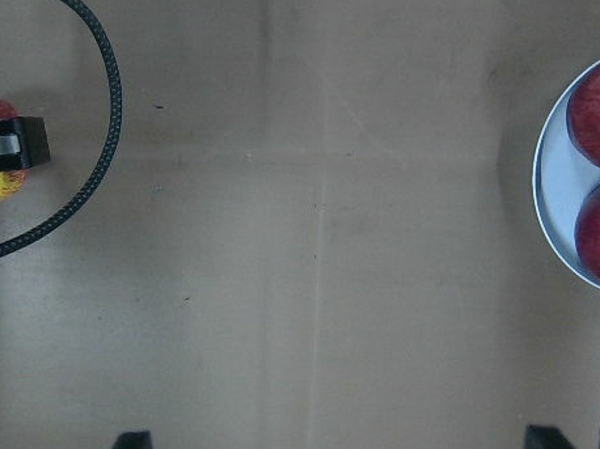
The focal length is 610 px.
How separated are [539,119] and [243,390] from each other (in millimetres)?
294

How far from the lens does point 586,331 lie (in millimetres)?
462

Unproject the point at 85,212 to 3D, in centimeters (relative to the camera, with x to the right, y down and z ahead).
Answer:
(-15.5, -0.9, 43.6)

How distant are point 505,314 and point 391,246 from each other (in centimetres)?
10.1

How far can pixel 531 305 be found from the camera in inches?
18.01

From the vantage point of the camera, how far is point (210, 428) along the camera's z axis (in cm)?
46.2

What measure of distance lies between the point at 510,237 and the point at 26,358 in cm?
36.9

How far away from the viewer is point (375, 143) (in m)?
0.437

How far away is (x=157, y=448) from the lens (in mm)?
463

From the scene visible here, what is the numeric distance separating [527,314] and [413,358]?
0.299ft

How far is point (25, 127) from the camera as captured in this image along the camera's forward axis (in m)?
0.307

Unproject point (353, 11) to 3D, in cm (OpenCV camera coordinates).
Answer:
(3.7, -14.8, 42.4)

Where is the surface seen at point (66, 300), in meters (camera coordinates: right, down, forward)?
(-0.172, 0.056, 0.444)

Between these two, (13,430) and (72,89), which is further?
(13,430)

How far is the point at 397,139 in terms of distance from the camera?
0.437 meters

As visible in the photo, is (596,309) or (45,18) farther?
(596,309)

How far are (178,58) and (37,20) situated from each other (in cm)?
10.0

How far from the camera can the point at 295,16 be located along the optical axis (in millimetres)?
423

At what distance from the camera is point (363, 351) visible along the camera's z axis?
0.458 m

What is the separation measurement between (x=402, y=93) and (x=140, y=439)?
1.125ft

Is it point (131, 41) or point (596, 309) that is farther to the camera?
point (596, 309)
